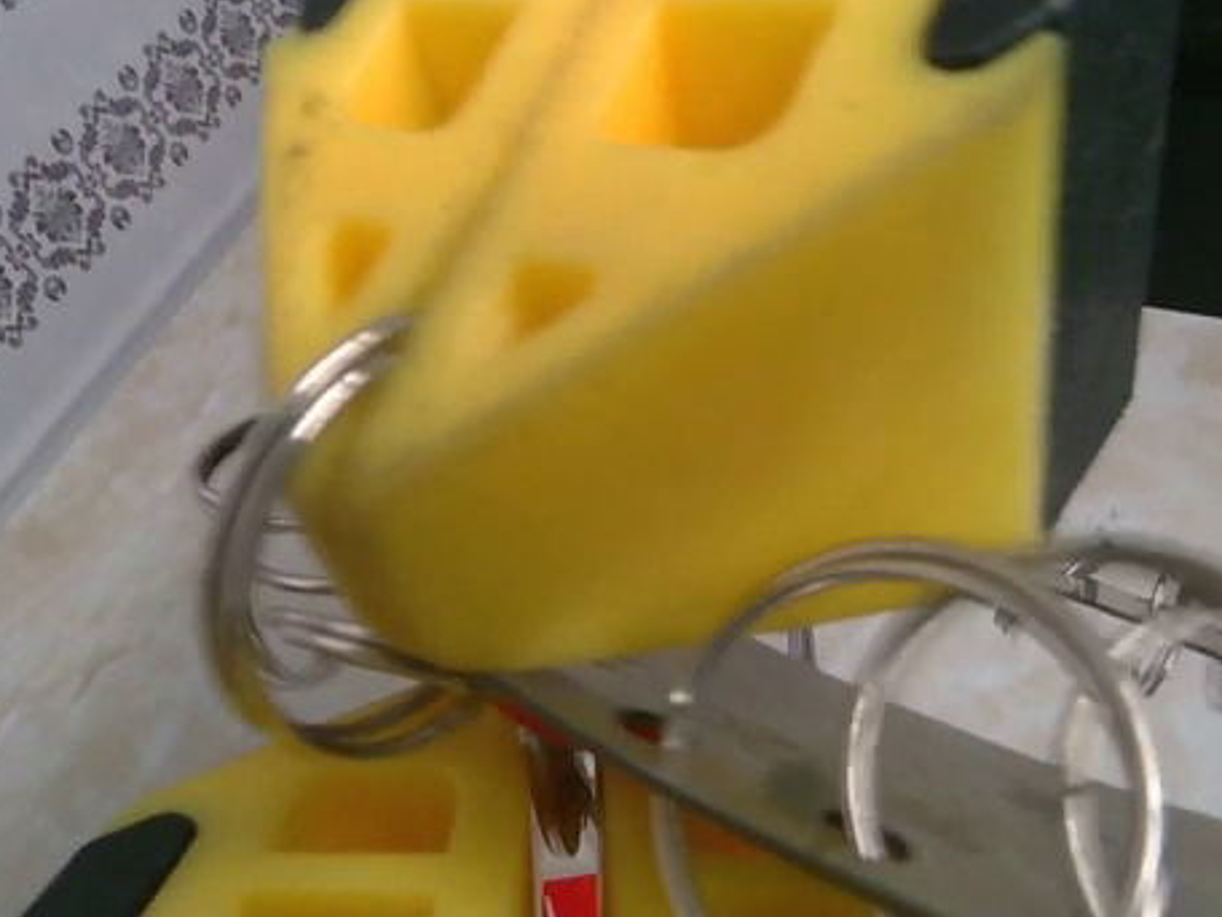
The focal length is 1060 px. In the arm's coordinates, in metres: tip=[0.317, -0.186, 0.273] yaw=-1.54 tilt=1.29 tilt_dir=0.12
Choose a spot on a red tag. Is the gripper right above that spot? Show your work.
Red tag: at (569, 899)
Going straight down, the gripper lands at: (575, 710)
Gap right in the picture: about -0.074 m
Gap up in the picture: about 0.070 m (as if seen from straight overhead; perspective puts the point's pixel below the landing spot)
Picture right, in the arm's axes = (cos(yaw), sin(yaw)) = (cos(-1.54), sin(-1.54)) = (0.031, -1.000)
Picture up, in the arm's axes = (-sin(yaw), cos(yaw)) = (1.000, 0.031)
Move = gap right * picture right + gap up * picture up = -0.074 * (0.031, -1.000) + 0.070 * (1.000, 0.031) = (0.068, 0.076) m
New position = tip + move = (0.317, -0.186) + (0.068, 0.076) = (0.385, -0.110) m
Length of the move = sqrt(0.068^2 + 0.076^2) = 0.102 m
Lined up (within 0.02 m)? 0.102 >= 0.02, so no
